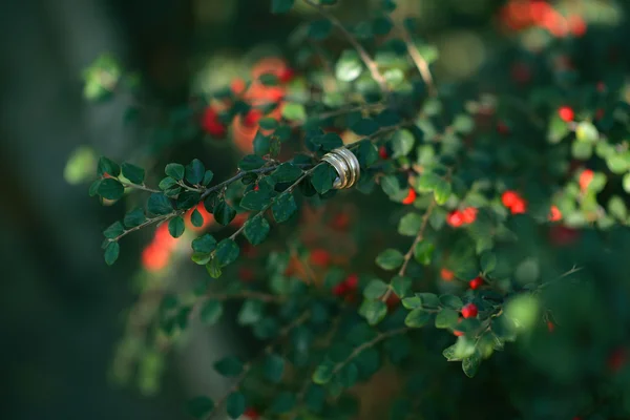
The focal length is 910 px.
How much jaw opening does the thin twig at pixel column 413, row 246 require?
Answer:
The physical width of the thin twig at pixel column 413, row 246 comes out to 2 mm.
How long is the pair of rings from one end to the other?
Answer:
Lengthwise, the pair of rings comes in at around 19 mm.
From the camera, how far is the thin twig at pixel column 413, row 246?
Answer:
Seen from the camera, the thin twig at pixel column 413, row 246 lies at a depth of 497 mm.
